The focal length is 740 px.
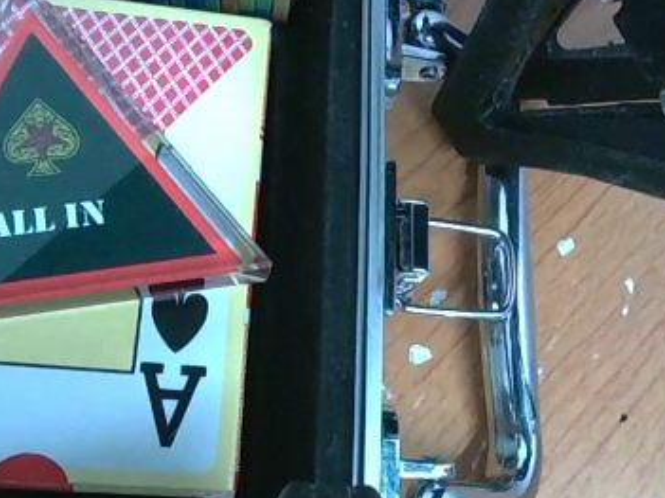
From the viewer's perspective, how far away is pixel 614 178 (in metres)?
0.134

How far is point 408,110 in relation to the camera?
177 millimetres

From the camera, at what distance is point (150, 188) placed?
12.6cm

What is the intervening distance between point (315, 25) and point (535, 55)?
5.8cm

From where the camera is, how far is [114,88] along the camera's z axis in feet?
0.431

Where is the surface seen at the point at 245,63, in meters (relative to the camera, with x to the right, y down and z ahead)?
(-0.017, -0.035, 0.142)

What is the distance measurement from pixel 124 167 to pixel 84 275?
20 millimetres

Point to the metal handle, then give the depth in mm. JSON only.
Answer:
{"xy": [514, 358], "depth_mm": 154}

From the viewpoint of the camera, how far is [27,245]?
0.394 ft

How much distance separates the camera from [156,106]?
5.35 inches

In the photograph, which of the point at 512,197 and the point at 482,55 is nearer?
the point at 482,55

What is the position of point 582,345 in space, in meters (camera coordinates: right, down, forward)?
(0.056, 0.022, 0.168)

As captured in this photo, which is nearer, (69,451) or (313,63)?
(69,451)

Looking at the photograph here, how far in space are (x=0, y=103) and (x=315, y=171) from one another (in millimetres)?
55

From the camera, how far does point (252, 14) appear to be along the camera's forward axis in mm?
152

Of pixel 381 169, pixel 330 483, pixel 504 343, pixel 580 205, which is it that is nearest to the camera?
pixel 330 483

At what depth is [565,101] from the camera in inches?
6.84

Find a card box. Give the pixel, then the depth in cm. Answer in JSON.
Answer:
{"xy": [82, 396], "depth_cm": 11.8}
